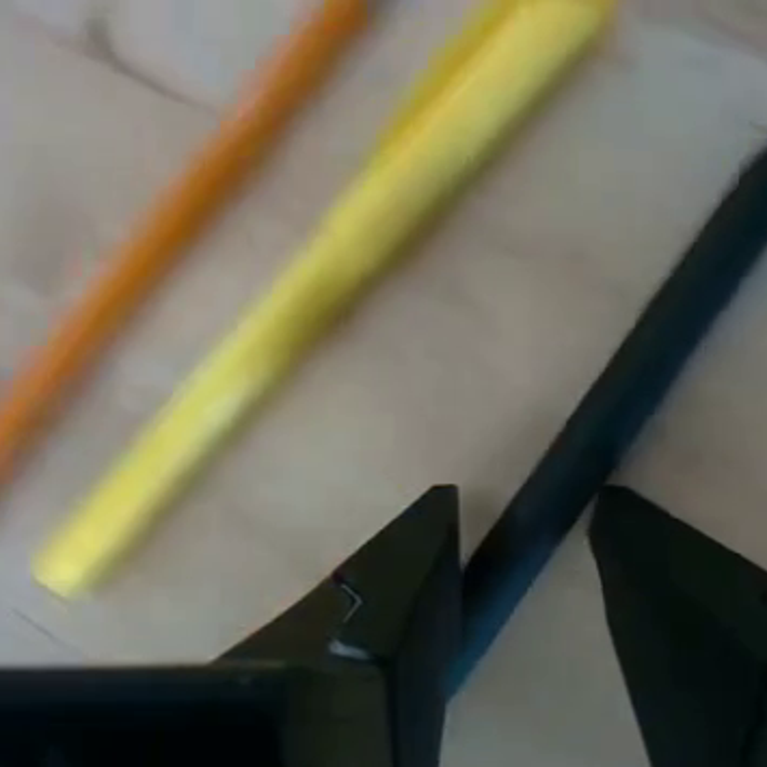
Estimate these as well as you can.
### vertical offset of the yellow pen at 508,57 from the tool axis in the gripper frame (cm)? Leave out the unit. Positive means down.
-6.8

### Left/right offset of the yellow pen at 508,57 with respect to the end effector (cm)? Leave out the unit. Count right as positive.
-0.4

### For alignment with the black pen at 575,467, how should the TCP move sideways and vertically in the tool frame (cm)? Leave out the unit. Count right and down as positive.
(0.6, -1.0)

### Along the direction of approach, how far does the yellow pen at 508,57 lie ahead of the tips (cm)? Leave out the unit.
2.2

